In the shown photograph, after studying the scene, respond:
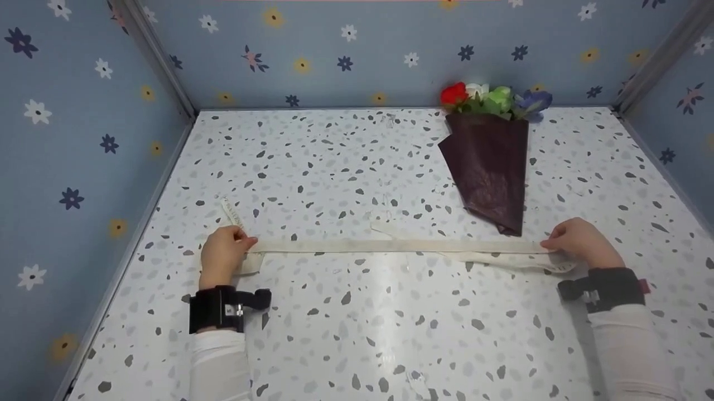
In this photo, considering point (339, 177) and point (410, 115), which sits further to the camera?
point (410, 115)

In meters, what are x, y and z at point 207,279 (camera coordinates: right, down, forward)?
(-0.241, 0.115, 0.448)

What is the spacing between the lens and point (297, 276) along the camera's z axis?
1.714 ft

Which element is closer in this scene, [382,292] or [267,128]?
[382,292]

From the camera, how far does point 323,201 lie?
0.615 meters

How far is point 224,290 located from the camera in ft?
1.452

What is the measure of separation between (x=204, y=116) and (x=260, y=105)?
0.144m

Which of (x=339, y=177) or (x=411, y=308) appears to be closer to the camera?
(x=411, y=308)

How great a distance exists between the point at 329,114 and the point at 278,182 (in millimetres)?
249

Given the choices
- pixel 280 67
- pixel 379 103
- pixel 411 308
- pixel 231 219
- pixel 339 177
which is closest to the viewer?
pixel 411 308

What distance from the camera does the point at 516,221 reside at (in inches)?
22.65

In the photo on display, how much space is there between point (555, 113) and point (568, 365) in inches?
24.49

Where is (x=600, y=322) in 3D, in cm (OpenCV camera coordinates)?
(33.3, 16.8, 41.7)

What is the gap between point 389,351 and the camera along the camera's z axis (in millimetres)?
453

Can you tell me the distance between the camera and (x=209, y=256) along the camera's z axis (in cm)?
47.8

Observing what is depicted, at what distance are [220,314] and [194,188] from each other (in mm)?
332

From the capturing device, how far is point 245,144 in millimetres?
712

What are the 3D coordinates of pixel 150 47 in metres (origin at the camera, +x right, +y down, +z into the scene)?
(-0.478, -0.350, 0.655)

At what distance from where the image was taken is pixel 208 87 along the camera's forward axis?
0.773m

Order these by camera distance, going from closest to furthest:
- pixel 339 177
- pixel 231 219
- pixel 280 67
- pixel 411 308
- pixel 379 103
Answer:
pixel 411 308 < pixel 231 219 < pixel 339 177 < pixel 280 67 < pixel 379 103

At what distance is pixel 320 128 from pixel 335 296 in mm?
428

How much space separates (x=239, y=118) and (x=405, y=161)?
1.472 feet

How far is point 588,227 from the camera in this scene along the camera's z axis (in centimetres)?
48.7
